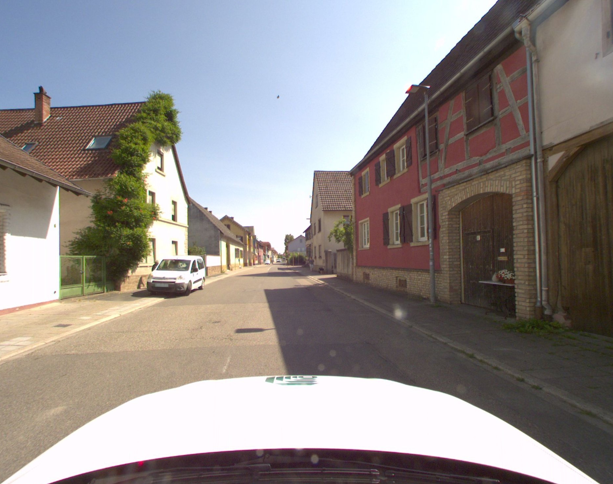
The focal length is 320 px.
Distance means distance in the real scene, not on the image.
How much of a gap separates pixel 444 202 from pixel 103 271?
13772 mm

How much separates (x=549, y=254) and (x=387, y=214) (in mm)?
7623

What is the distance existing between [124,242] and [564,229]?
48.2 ft

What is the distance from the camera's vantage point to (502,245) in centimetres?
790

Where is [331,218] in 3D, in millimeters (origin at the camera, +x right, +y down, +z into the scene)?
(2323, -2174, 30437)

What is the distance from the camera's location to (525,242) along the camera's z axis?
6775 mm

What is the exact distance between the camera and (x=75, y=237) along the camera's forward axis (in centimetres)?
1460

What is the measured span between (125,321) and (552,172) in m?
10.2

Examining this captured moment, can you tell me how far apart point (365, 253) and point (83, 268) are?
13961mm

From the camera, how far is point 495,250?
815cm

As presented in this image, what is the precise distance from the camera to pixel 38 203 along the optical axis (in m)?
10.00

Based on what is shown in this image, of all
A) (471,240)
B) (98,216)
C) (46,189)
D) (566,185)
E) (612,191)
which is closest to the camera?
(612,191)

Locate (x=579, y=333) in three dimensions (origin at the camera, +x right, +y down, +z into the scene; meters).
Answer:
(4.75, 1.58, 5.82)

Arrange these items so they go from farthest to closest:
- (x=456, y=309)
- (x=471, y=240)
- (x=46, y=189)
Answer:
(x=46, y=189) → (x=471, y=240) → (x=456, y=309)

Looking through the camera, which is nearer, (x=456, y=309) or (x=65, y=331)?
(x=65, y=331)

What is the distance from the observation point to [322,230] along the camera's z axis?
102ft

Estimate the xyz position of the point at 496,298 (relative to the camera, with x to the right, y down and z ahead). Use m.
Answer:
(4.63, 1.39, 8.06)

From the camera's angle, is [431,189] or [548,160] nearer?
[548,160]

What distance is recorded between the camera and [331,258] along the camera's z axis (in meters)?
27.9

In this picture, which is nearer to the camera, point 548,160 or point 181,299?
point 548,160

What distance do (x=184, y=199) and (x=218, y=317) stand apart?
1651 centimetres

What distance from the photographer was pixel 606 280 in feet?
18.6

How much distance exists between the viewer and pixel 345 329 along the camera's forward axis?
6.74m
